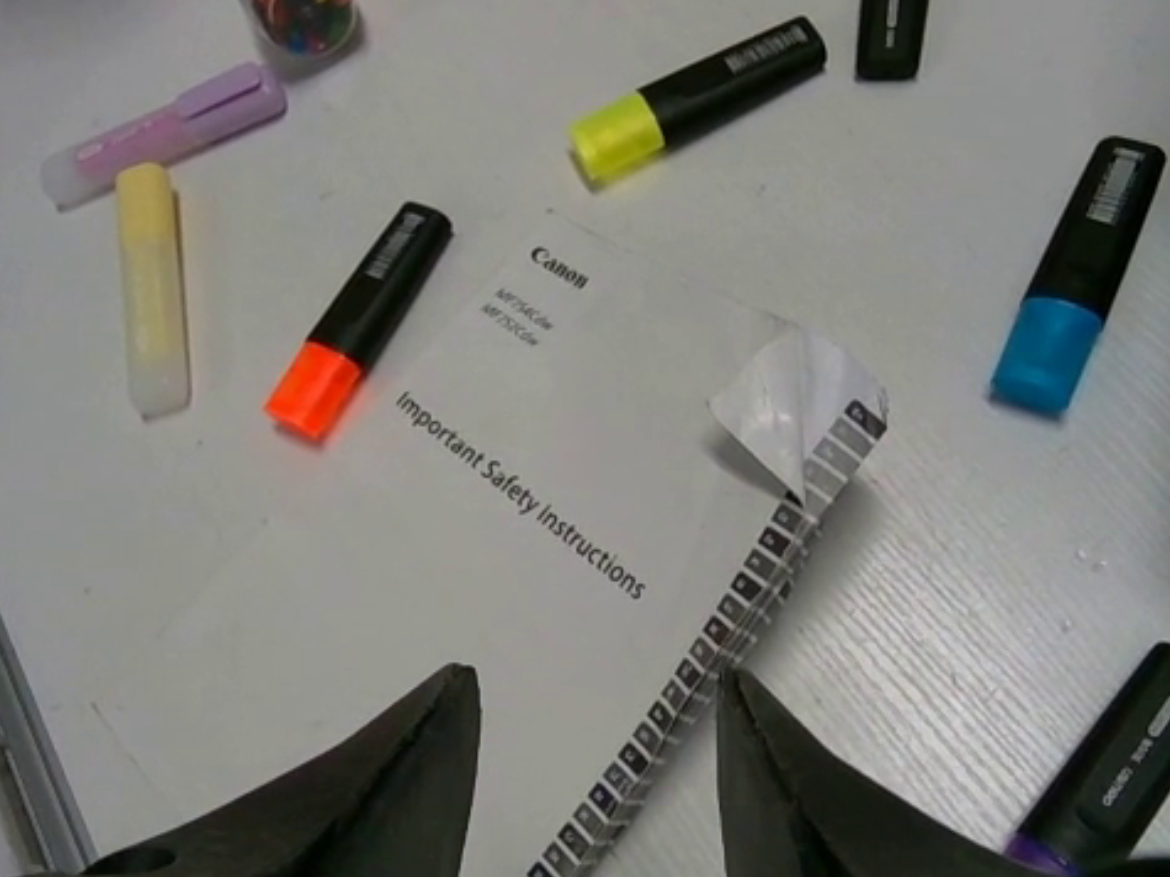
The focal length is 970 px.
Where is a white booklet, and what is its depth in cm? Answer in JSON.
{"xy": [540, 513], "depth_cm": 33.6}
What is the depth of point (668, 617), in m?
0.299
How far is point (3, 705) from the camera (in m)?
0.368
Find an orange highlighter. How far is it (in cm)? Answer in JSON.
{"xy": [336, 358], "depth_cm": 37.0}
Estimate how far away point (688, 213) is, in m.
0.376
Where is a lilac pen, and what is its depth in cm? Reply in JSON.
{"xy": [232, 102], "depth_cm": 42.6}
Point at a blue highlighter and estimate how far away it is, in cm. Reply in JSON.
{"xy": [1082, 272], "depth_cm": 32.0}
